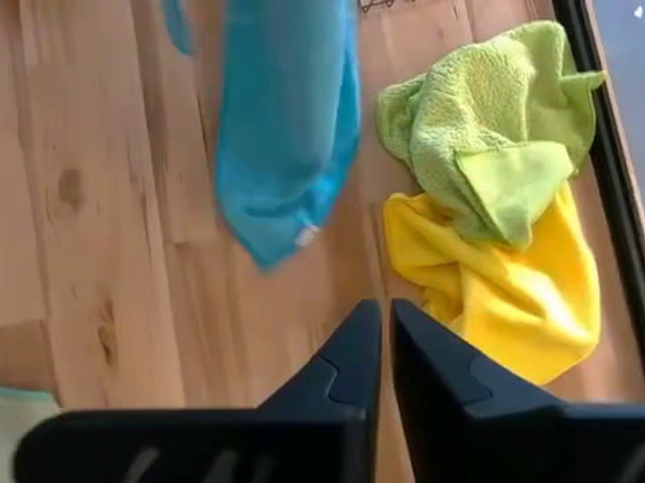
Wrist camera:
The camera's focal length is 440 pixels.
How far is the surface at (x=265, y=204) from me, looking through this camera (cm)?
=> 36.1 cm.
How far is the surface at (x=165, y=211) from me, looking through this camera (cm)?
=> 36.6 cm.
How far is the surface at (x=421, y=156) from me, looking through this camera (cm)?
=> 35.4 cm.
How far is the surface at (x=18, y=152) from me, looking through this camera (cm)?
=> 36.1 cm.
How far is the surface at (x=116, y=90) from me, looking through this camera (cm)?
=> 37.5 cm.
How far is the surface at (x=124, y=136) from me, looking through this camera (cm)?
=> 37.1 cm.
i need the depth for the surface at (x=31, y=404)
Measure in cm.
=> 33.3 cm.
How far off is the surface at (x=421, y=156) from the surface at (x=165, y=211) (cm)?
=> 21.5 cm.
